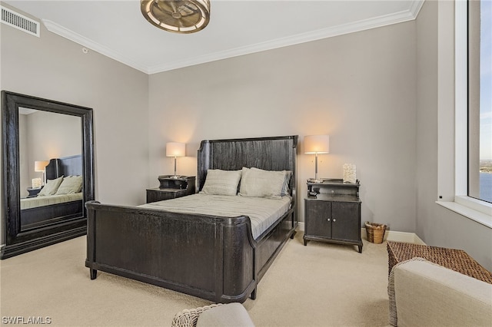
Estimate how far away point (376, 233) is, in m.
3.002
